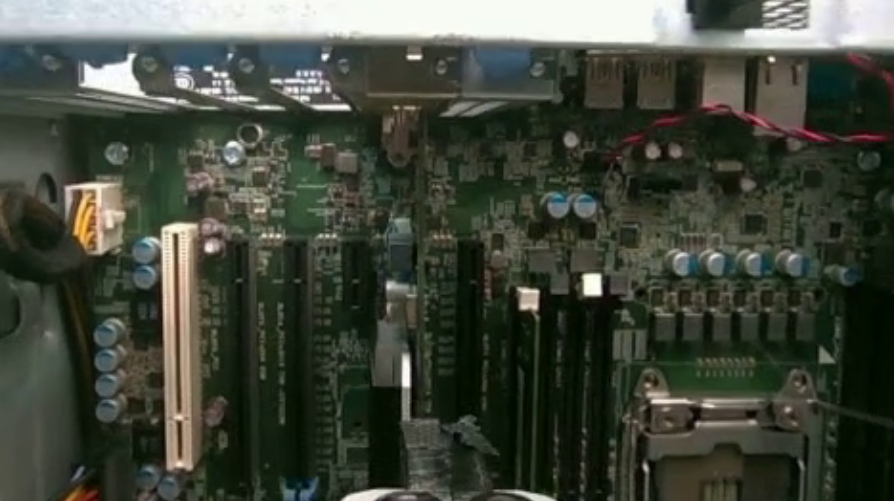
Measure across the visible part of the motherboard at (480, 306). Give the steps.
True size ≈ 27.5 cm
Edge pixels: (92, 301), (844, 312)
Size in pixels = √((844 - 92)² + (312 - 301)²) = 752 px
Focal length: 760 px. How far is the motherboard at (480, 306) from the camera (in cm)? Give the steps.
Distance from the camera = focal length × true size / size in pixels = 760 × 27.5 / 752 = 27.8 cm
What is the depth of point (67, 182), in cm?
26.4
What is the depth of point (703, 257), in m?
0.270
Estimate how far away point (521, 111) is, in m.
0.268
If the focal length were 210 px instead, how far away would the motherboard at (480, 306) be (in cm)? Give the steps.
Distance from the camera = focal length × true size / size in pixels = 210 × 27.5 / 752 = 7.7 cm
